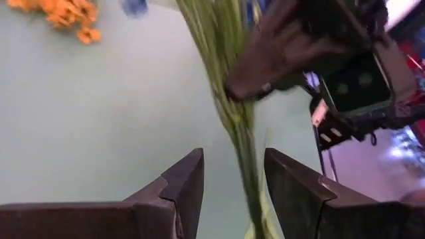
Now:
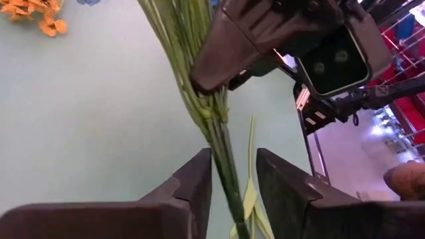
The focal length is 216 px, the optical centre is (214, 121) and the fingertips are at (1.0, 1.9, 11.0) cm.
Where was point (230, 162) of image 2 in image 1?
[253, 167]
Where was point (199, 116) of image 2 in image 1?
[229, 121]
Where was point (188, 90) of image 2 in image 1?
[221, 97]
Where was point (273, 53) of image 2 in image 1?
[299, 71]
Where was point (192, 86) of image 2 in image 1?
[225, 93]
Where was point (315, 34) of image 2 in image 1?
[341, 57]
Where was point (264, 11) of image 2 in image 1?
[295, 32]
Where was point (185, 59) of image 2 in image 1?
[221, 70]
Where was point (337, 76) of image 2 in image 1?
[359, 97]
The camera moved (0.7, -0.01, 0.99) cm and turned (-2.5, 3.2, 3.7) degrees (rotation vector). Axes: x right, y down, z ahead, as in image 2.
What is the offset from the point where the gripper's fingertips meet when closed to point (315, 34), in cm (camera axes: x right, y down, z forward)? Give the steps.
Match in image 1: (341, 57)
Lens distortion: small
Corrected for the turn = (341, 57) rotated by (2.5, -3.2, -3.7) degrees = (322, 41)
Shift in x = 322 − 315 = 7 px, too small to triangulate
Estimated depth ≈ 11.9 cm
Right of the camera = (x − centre x) × depth / focal length = (315 − 214) × 11.9 / 216 = 5.6 cm
Down from the camera = (y − centre y) × depth / focal length = (34 − 121) × 11.9 / 216 = -4.8 cm
Offset = (right, down, depth) − fingertips = (5.6, -4.8, 11.9) − (1.0, 1.9, 11.0) = (4.6, -6.7, 0.9) cm
Between the fingers? no
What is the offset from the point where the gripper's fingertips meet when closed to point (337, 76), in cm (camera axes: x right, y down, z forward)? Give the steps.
Match in image 1: (359, 97)
Lens distortion: small
Corrected for the turn = (359, 97) rotated by (2.5, -3.2, -3.7) degrees = (341, 80)
Shift in x = 341 − 337 = 4 px, too small to triangulate
Estimated depth ≈ 15.9 cm
Right of the camera = (x − centre x) × depth / focal length = (337 − 214) × 15.9 / 216 = 9.1 cm
Down from the camera = (y − centre y) × depth / focal length = (76 − 121) × 15.9 / 216 = -3.3 cm
Offset = (right, down, depth) − fingertips = (9.1, -3.3, 15.9) − (1.0, 1.9, 11.0) = (8.1, -5.2, 4.9) cm
Between the fingers? no
